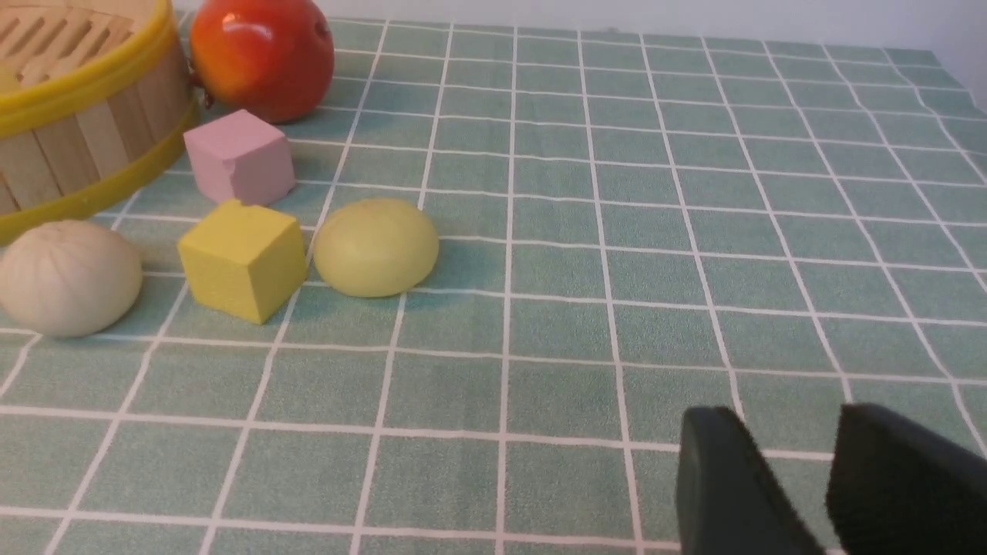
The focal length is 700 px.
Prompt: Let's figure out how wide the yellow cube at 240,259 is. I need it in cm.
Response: 5.5 cm

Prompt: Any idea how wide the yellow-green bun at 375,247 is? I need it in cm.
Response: 5.6 cm

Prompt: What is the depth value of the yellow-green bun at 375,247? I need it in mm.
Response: 302 mm

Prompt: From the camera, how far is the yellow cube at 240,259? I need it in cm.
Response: 28.4 cm

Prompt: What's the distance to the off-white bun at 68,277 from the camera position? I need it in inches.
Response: 10.8 in

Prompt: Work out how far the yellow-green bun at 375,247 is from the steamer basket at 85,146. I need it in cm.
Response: 15.8 cm

